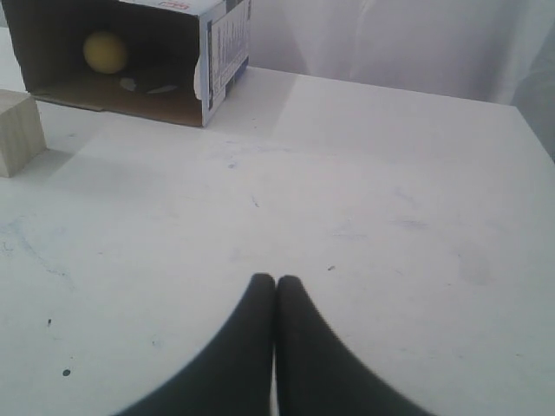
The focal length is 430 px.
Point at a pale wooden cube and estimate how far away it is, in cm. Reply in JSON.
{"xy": [18, 130], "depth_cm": 42.1}
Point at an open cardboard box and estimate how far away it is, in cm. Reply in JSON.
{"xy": [221, 44], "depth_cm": 53.3}
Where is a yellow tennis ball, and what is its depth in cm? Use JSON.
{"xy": [106, 51], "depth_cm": 61.3}
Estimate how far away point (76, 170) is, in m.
0.443
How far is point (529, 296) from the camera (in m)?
0.349
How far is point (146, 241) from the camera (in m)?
0.367
